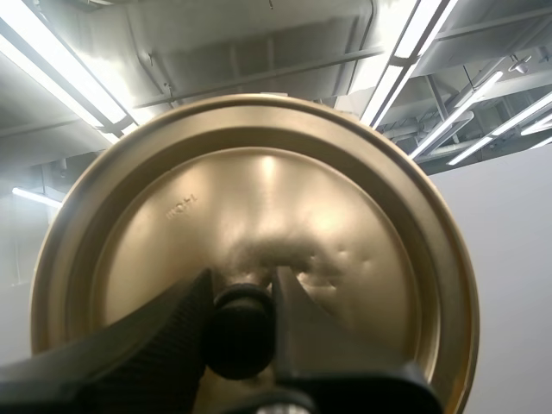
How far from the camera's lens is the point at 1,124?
80.47 inches

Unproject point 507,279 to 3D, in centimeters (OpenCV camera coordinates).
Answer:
(32.7, 10.7, 48.2)

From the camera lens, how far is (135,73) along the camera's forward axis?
190.2 centimetres

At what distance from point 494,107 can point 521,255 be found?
434.9cm

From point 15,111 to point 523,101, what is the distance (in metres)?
4.738

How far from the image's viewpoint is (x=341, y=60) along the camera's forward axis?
2.150 m

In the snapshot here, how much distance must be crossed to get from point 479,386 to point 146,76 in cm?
208.2

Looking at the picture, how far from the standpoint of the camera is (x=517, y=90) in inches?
132.75

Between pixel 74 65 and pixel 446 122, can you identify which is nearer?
pixel 74 65

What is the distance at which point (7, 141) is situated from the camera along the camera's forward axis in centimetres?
219.9

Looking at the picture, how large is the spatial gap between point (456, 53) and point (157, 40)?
2.023 meters

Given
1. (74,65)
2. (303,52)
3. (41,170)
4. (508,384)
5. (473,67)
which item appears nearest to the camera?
(508,384)

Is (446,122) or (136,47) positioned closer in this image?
(136,47)

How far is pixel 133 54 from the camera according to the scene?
5.849 ft

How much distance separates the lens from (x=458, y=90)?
3.526 m

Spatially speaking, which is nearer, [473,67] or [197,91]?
[197,91]

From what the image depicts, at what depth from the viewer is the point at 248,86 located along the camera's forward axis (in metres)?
2.198

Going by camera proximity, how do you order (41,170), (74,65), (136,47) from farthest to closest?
(41,170) → (136,47) → (74,65)

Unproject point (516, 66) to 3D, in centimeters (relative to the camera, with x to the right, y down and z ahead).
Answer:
(211.3, -126.0, 299.8)

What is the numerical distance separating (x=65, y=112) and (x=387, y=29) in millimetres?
2033

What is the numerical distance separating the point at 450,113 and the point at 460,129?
2.885ft

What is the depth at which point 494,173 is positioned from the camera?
51.3 centimetres

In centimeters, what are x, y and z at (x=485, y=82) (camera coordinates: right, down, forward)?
(173.1, -105.7, 283.3)
